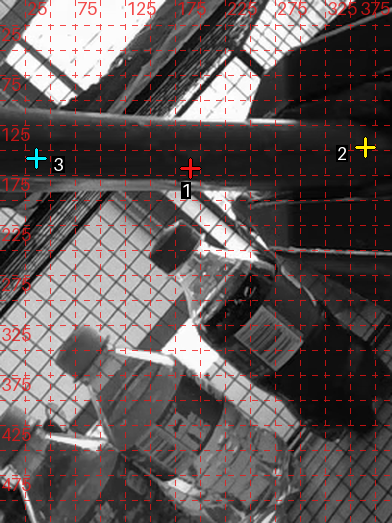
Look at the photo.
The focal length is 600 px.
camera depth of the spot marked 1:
6.4 centimetres.
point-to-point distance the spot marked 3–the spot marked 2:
3.6 centimetres.
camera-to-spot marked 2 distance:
6.5 centimetres.
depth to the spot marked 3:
6.2 centimetres.
